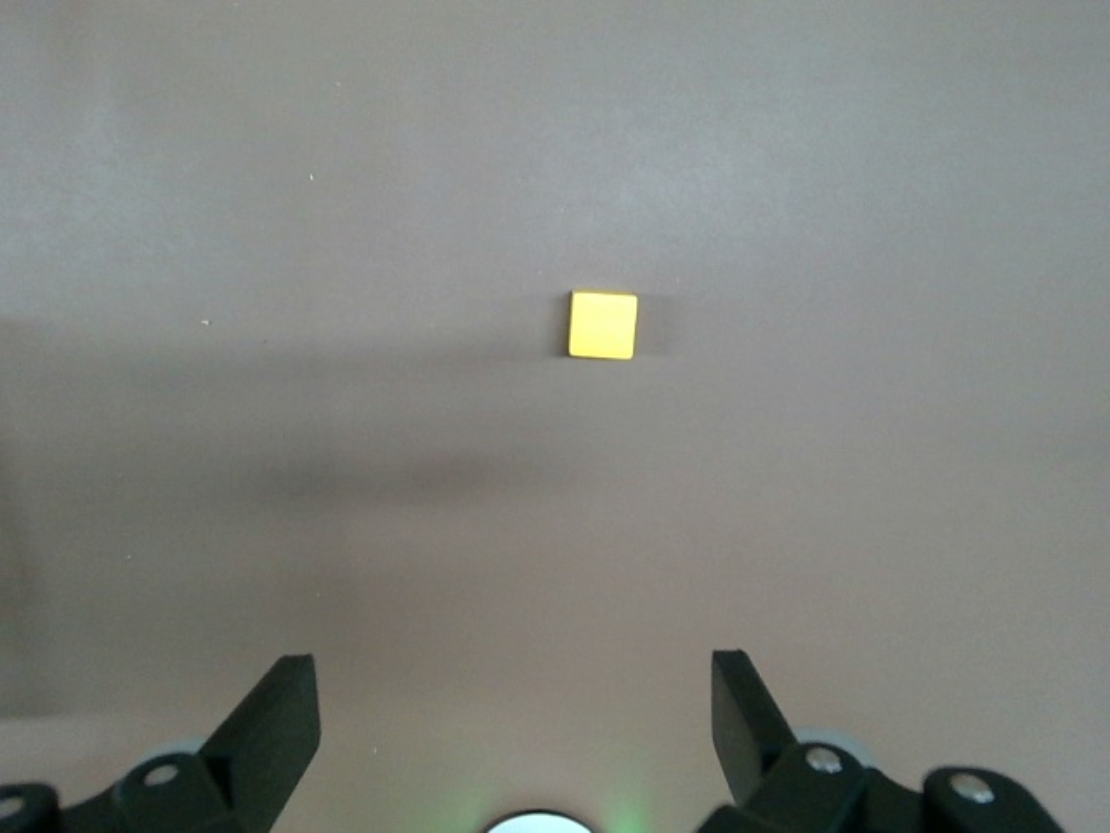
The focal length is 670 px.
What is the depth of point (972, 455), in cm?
59.8
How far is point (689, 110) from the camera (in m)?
0.530
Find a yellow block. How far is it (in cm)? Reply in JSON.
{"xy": [602, 316], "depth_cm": 53.1}
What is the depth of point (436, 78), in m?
0.525
